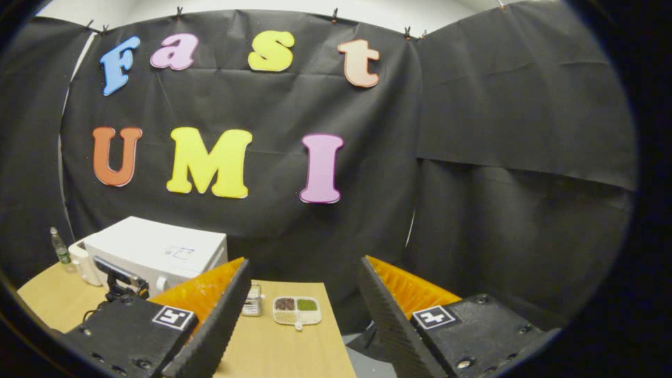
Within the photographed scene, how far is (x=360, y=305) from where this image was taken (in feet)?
3.562

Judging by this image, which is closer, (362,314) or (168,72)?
(168,72)

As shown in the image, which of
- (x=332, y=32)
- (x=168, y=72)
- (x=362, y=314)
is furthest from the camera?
(x=362, y=314)

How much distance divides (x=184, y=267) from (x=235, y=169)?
1.676 feet

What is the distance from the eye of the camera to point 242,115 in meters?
0.796

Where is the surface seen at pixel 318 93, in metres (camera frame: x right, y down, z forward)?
(-0.058, -0.437, 0.833)

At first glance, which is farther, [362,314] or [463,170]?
[362,314]

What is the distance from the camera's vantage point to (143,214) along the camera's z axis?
2.310ft

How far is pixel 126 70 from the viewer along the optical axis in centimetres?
54.2

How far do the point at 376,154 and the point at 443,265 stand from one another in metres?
0.601

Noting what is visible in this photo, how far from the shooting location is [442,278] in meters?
0.763

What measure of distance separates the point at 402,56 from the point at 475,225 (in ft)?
2.950

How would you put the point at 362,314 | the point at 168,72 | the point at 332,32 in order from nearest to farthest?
the point at 168,72
the point at 332,32
the point at 362,314

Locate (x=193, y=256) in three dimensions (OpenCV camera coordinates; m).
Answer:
(-0.375, 0.219, 0.490)

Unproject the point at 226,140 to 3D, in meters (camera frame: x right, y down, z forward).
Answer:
(-0.436, -0.222, 0.801)

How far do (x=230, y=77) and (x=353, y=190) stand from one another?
0.752m

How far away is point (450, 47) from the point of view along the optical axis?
70.9 centimetres

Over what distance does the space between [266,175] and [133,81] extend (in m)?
0.838

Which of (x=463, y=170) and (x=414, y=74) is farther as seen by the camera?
(x=414, y=74)

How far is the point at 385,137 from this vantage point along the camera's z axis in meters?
0.936

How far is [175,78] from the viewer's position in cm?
65.8

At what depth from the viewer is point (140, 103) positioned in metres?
0.622

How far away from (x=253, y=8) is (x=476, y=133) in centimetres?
117.2
